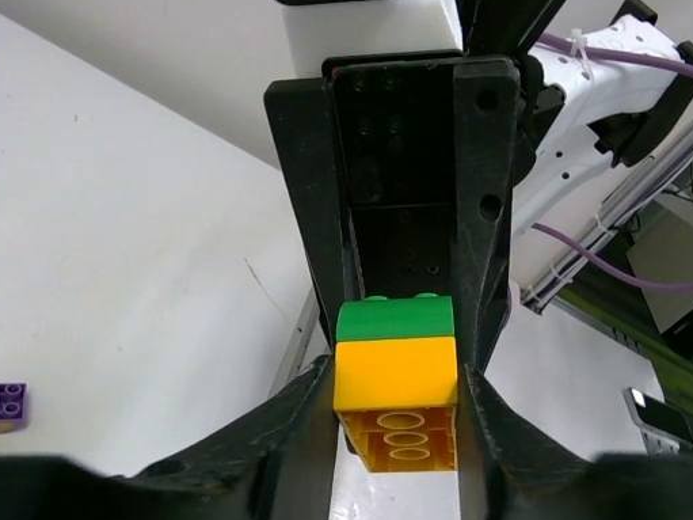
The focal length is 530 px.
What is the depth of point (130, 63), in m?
0.744
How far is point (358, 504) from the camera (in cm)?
49.0
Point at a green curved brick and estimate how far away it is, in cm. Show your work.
Location: (372, 319)
Edge pixels: (338, 320), (452, 314)
Span in the image = √((452 − 338)² + (320 − 314)²) = 114 px
True span ≈ 3.2 cm
Distance from the camera = focal length × true span / span in the image = 530 × 3.2 / 114 = 14.9 cm
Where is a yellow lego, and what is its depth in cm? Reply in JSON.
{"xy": [396, 384], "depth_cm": 13.5}
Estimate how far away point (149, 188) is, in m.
0.614
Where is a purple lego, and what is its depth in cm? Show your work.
Location: (4, 398)
Edge pixels: (6, 384), (6, 432)
Span in the image = 432 − 384 = 48 px
True span ≈ 3.3 cm
Distance from the camera = focal length × true span / span in the image = 530 × 3.3 / 48 = 36.4 cm
